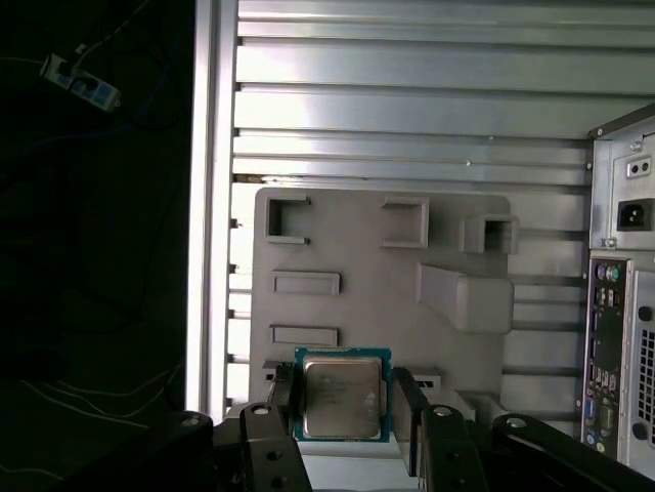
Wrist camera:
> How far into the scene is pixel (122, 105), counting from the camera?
It's 119.5 centimetres away.
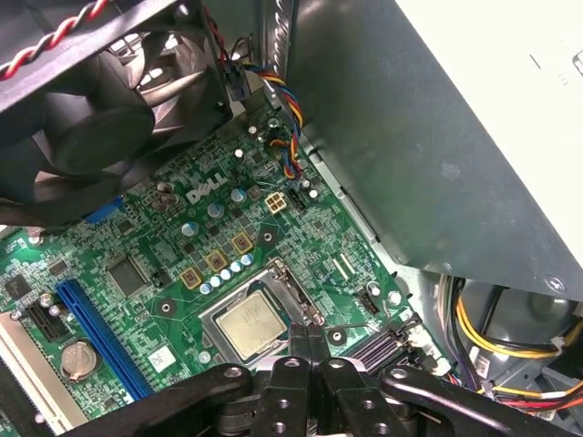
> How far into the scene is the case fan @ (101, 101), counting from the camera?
It's 11.1 centimetres away.
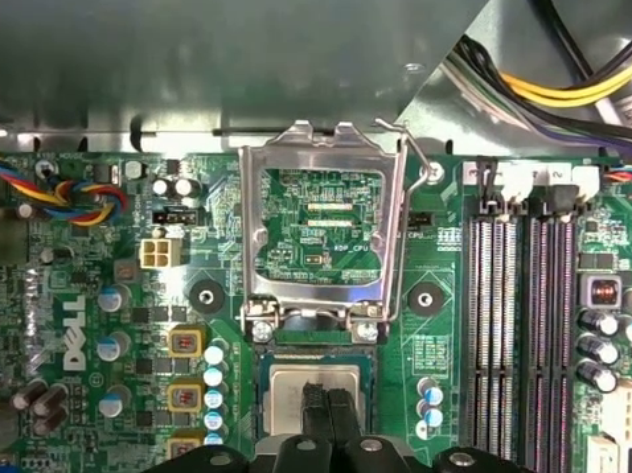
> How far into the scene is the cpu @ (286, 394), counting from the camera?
It's 17.4 centimetres away.
